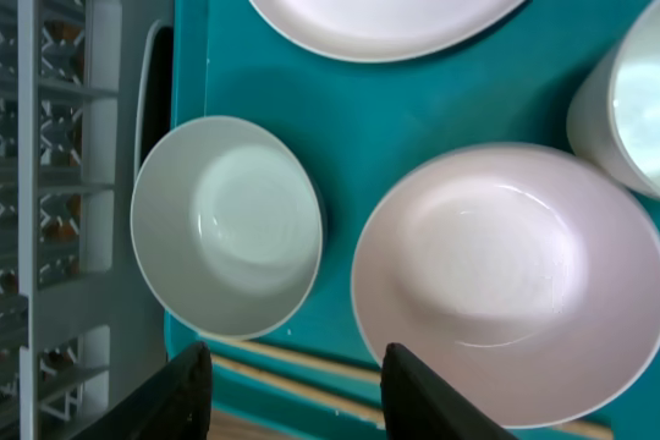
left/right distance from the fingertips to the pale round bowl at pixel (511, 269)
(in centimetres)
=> Right: 10.8 centimetres
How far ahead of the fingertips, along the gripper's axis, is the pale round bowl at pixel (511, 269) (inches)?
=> Approx. 3.9 inches
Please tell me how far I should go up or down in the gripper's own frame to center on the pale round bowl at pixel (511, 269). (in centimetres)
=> Down: 3.5 centimetres
